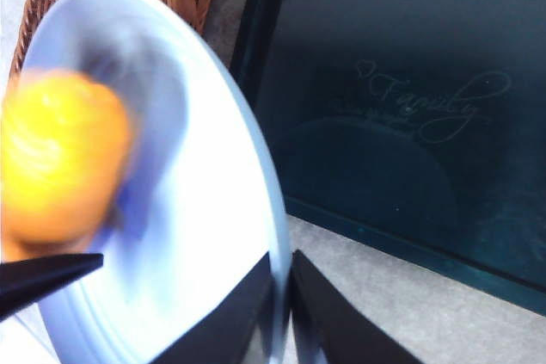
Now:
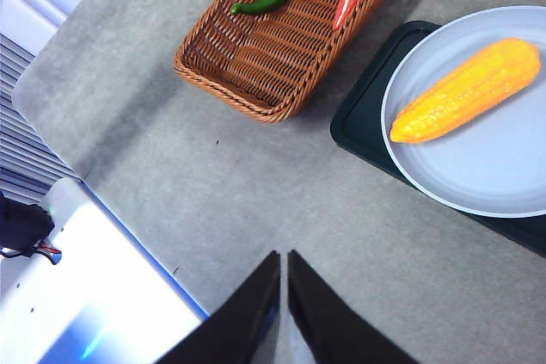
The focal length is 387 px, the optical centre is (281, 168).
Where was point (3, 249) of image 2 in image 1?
out of view
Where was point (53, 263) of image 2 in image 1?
out of view
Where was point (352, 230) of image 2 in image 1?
hidden
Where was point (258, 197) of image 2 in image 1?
hidden
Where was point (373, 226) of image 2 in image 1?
hidden
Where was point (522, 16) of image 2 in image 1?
out of view
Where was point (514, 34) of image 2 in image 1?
out of view
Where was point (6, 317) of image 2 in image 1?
out of view
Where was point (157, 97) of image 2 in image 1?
hidden
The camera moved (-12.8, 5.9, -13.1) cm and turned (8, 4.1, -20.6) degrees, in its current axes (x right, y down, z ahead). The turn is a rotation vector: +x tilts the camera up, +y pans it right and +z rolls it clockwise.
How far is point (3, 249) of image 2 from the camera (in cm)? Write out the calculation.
In image 1: out of view, so can't triangulate
Estimated depth: about 53.7 cm
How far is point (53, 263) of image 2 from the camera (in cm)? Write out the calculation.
In image 1: out of view, so can't triangulate
Estimated depth: about 50.8 cm
